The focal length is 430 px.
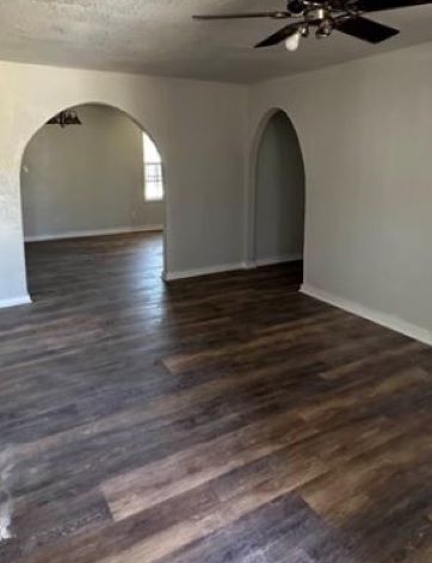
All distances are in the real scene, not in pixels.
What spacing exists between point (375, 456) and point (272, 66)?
3457mm

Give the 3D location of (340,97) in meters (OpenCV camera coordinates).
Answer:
(1.24, -1.85, 4.03)

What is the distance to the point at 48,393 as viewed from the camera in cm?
305

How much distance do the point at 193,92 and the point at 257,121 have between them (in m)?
0.88

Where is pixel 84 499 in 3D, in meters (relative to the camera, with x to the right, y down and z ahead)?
(-0.62, 0.98, 2.21)

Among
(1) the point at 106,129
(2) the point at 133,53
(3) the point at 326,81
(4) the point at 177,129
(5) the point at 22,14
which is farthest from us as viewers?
(1) the point at 106,129

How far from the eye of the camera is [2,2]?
225 cm

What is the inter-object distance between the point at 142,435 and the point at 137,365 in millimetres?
806

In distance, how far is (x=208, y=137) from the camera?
5.14 metres

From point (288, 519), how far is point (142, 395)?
1.25 meters

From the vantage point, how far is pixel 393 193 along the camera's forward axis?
12.4ft

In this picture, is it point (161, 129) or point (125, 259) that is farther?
point (125, 259)

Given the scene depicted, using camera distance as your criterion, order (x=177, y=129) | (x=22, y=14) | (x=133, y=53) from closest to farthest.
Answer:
1. (x=22, y=14)
2. (x=133, y=53)
3. (x=177, y=129)

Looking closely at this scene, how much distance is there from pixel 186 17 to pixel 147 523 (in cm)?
276

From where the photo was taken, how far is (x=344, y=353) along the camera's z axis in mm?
3575

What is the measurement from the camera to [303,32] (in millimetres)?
1936

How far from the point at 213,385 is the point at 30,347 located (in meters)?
1.60

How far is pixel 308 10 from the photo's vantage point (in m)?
1.73

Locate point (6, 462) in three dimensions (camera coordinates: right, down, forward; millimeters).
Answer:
(-1102, 914, 2440)

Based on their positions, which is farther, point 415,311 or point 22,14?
point 415,311

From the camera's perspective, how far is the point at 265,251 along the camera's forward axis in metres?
6.02

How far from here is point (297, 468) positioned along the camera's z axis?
2.40m

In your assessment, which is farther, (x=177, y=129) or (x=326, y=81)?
(x=177, y=129)
